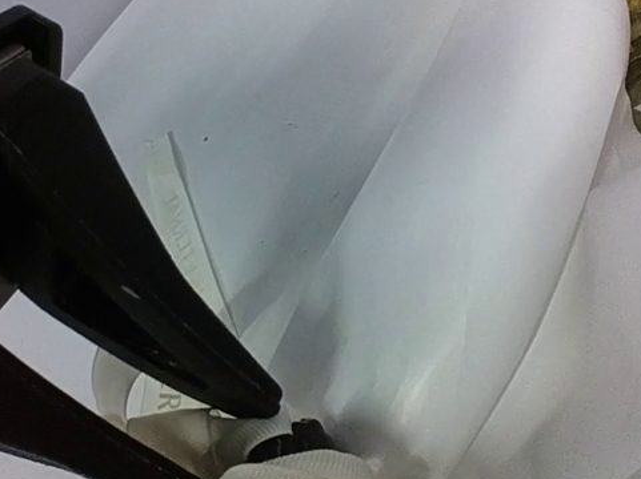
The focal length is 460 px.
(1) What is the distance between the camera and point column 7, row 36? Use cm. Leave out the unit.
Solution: 8.0
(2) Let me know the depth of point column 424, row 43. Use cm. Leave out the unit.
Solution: 21.6
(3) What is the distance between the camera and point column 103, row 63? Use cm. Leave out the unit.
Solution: 43.8
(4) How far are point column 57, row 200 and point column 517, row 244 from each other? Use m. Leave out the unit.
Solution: 0.086
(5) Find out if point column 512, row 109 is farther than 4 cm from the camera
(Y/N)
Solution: Y
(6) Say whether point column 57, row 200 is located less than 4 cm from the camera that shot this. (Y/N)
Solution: N
